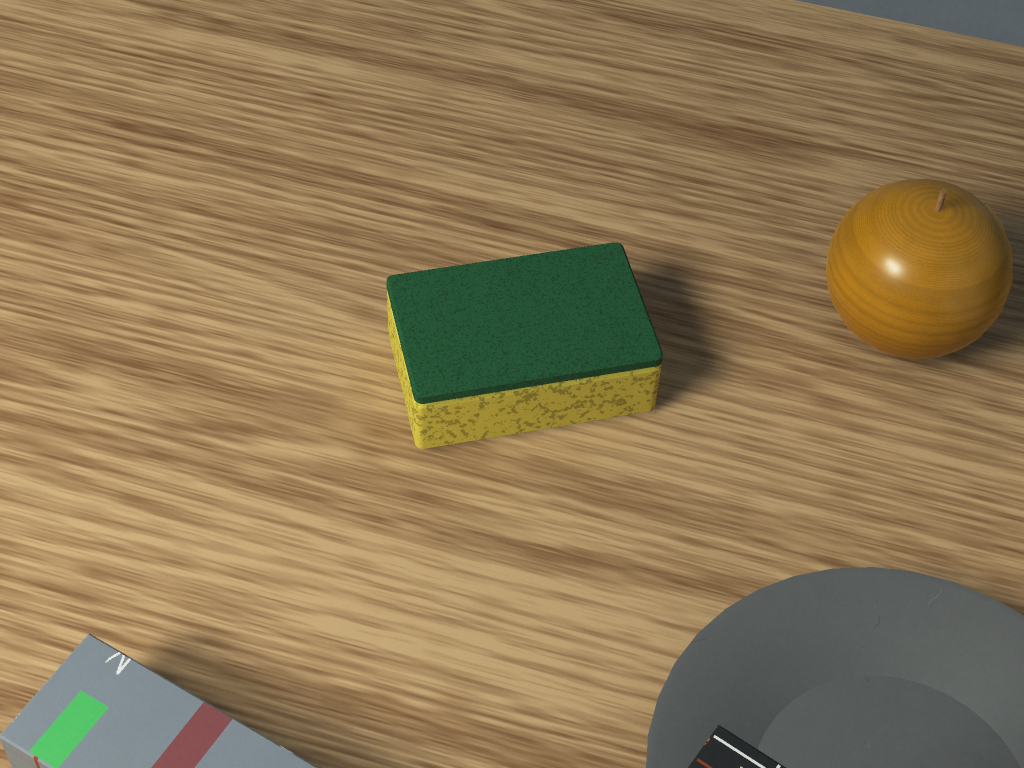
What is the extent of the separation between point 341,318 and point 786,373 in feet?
0.618

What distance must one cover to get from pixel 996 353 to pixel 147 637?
36.7cm

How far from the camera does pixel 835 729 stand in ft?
1.931

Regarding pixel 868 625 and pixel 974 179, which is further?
pixel 974 179

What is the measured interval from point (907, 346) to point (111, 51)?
0.406 meters

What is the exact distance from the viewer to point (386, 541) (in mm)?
637

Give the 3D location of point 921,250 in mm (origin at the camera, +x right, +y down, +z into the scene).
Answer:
(160, -52, 653)

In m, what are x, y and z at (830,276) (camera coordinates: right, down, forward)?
(0.131, -0.044, 0.685)

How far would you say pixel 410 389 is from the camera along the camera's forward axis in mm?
648

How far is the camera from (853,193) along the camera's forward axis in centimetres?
76.4

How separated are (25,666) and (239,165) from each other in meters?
0.264

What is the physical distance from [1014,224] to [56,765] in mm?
475

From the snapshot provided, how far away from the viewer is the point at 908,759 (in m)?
0.582

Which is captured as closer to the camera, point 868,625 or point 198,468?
point 868,625

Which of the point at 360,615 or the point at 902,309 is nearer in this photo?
the point at 360,615

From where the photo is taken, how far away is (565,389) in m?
0.654

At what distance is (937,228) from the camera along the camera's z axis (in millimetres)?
656

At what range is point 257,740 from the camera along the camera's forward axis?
545 millimetres

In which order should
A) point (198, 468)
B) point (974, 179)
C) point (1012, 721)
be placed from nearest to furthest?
1. point (1012, 721)
2. point (198, 468)
3. point (974, 179)

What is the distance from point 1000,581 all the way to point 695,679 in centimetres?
13.4

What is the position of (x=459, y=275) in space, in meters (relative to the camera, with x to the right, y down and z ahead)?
(-0.021, -0.044, 0.676)

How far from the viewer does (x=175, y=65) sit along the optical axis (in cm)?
80.4

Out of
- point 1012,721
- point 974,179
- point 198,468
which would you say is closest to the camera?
point 1012,721
